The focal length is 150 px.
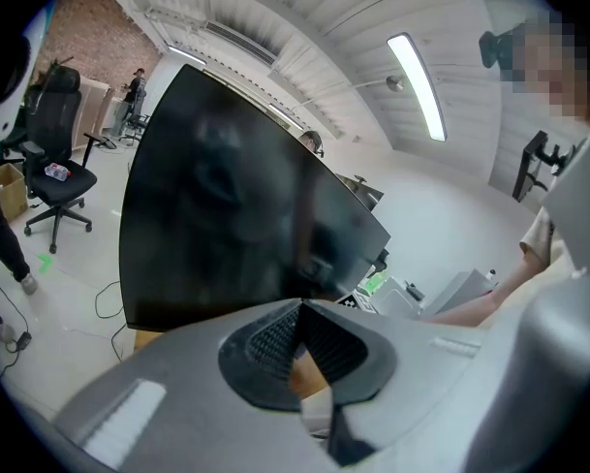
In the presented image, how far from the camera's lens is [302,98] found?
2498 millimetres

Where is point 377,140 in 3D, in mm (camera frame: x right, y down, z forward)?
(1714, -1988, 2453)

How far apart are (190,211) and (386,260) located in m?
2.242

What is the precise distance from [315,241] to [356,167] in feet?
10.019

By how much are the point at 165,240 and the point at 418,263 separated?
88.58 inches

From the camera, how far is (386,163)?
7.248ft

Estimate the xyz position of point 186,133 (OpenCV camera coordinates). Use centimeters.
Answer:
(-9.8, -9.2, 9.6)

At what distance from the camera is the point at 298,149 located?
16.1cm

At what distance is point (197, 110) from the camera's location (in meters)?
0.090

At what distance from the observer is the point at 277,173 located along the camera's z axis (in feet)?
0.531

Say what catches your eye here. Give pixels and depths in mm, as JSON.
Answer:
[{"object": "monitor", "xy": [226, 217], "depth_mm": 155}]

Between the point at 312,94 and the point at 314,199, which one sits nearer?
the point at 314,199

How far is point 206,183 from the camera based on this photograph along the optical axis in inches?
5.07

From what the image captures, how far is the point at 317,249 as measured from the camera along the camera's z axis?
0.263m

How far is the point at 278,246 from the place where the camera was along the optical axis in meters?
0.214

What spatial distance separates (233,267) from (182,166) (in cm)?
13.5

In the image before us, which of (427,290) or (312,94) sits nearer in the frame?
(427,290)
